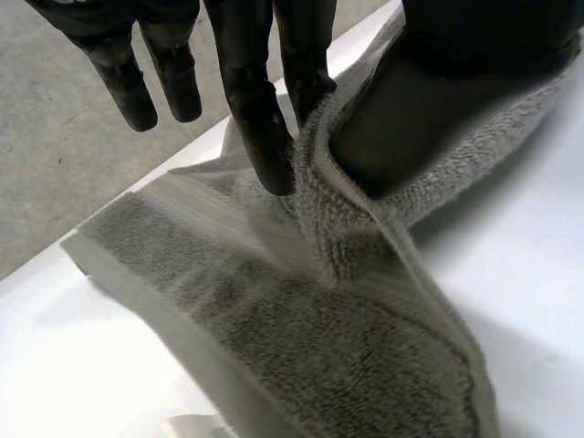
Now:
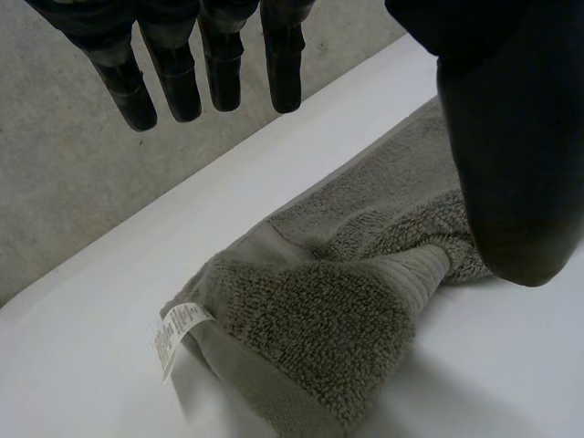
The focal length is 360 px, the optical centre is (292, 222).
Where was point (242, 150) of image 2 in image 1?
[174, 162]
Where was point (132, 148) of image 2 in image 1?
[51, 167]
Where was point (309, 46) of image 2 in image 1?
hidden
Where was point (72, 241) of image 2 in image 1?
out of view
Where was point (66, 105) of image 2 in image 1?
out of view
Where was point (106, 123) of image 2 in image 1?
[16, 142]
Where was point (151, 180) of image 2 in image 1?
[76, 200]
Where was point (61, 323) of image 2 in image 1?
out of view
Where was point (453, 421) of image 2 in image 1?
out of view
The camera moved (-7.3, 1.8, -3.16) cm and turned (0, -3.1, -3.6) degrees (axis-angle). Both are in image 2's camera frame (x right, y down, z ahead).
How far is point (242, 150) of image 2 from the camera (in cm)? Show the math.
Match in image 1: (174, 162)
Lens distortion: small
Without the rotation = (174, 162) rotated by (0, 3.1, 3.6) degrees = (199, 156)
Shift in x = 199 - 242 = -43 px
Pixels from centre = 199 - 292 = -93 px
Depth = (focal length × move right - pixels from centre × move ahead) / shift = (360 × (-7.3) - (-93) × (-3.16)) / (-43) = (-2628 - 293.88) / (-43) = -2921.88 / (-43) = 68.0 cm
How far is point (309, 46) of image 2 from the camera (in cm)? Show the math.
Match in image 1: hidden, so can't triangulate
Estimated depth ≈ 74.3 cm
